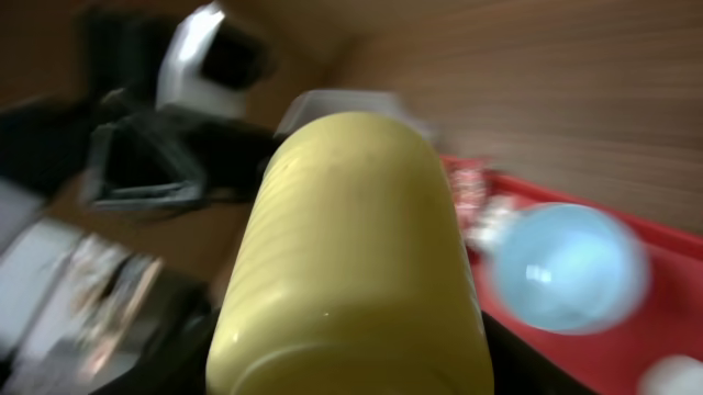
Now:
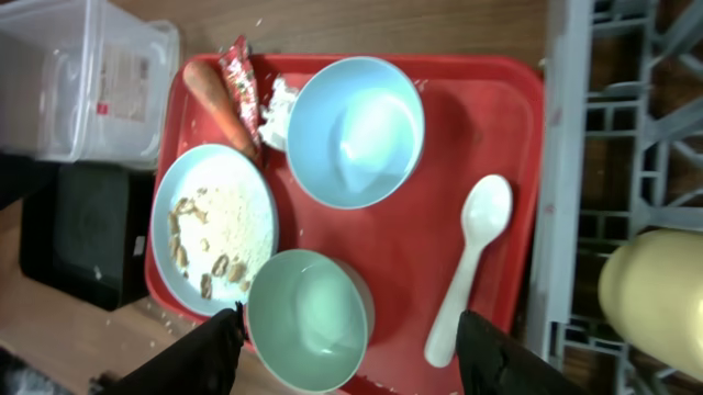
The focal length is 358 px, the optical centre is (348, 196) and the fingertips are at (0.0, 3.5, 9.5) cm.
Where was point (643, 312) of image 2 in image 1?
out of view
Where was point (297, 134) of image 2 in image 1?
[505, 245]
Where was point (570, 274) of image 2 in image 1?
out of view
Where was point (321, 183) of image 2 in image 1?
[509, 291]
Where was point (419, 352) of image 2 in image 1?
out of view
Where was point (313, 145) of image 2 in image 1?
[515, 259]
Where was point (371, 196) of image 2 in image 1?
[552, 323]
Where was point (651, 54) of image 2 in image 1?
out of view
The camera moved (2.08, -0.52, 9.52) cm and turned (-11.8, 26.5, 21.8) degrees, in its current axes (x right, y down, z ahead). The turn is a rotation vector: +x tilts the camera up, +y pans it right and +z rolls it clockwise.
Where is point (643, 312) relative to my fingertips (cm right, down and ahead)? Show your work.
Same point in image 1: out of view, so can't triangulate
Depth ~ 16.8 cm
Right of the camera ~ 14.0 cm
Down from the camera ~ 5.5 cm
From the fingertips = (right, down, depth) - fingertips = (14.0, 5.5, 16.8) - (0.0, 3.5, 9.5) = (14.0, 2.0, 7.3) cm
Between the fingers? no
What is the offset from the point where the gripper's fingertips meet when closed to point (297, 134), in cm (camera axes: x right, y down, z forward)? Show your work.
Same point in image 1: (505, 245)
Lens distortion: small
With the camera's turn undone = (505, 245) rotated by (11.8, -26.5, -21.8) degrees = (327, 144)
Parallax in x = 327 - 297 = 30 px
Pixels from centre = 327 - 348 = -21 px
Depth = (focal length * move right - pixels from centre * move ahead) / parallax = (358 * 2.08 - (-21) * 9.52) / 30 = (744.64 - (-199.92)) / 30 = 944.56 / 30 = 31.5 cm
Right of the camera = (x - centre x) * depth / focal length = (297 - 348) * 31.5 / 358 = -4.5 cm
Down from the camera = (y - centre y) * depth / focal length = (134 - 196) * 31.5 / 358 = -5.5 cm
From the fingertips = (right, down, depth) - fingertips = (-4.5, -5.5, 31.5) - (0.0, 3.5, 9.5) = (-4.5, -9.0, 22.0) cm
Between the fingers? no
